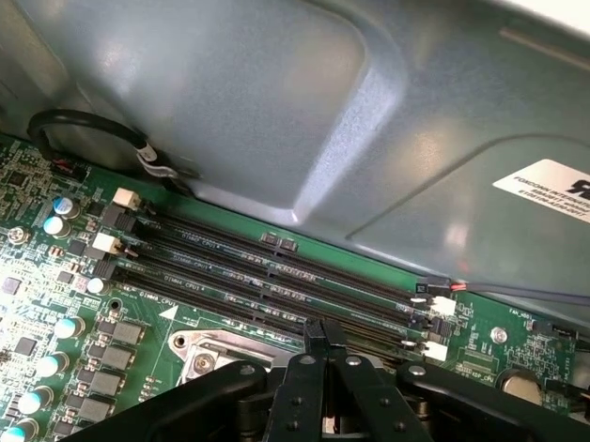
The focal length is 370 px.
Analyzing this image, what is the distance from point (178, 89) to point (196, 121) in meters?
0.015

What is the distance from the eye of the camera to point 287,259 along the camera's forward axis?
17.3cm

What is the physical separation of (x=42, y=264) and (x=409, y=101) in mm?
163

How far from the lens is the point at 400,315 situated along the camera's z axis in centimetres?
17.4

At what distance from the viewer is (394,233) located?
0.463ft

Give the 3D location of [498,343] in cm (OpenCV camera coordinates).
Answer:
(10.1, 6.1, 18.1)

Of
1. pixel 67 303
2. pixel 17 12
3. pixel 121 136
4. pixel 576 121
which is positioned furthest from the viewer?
pixel 67 303

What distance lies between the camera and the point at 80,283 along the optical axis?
0.157 meters

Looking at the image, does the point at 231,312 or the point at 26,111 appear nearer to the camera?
the point at 26,111

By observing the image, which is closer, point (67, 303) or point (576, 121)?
point (576, 121)

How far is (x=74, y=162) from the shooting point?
0.166m

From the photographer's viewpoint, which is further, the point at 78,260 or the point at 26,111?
the point at 78,260

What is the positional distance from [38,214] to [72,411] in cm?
8.5

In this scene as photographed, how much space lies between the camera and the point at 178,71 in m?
0.090

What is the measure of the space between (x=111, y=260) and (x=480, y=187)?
146 millimetres

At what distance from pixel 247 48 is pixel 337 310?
4.98 inches

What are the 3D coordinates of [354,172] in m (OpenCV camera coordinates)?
(0.016, -0.013, 0.103)

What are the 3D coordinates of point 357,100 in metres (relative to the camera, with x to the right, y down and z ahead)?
(0.013, -0.025, 0.078)

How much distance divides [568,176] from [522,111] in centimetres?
2.4

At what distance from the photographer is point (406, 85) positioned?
66 mm

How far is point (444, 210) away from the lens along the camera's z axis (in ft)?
0.357

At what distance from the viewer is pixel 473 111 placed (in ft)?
0.215

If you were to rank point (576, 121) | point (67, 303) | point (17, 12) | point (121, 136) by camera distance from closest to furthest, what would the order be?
point (576, 121)
point (17, 12)
point (121, 136)
point (67, 303)
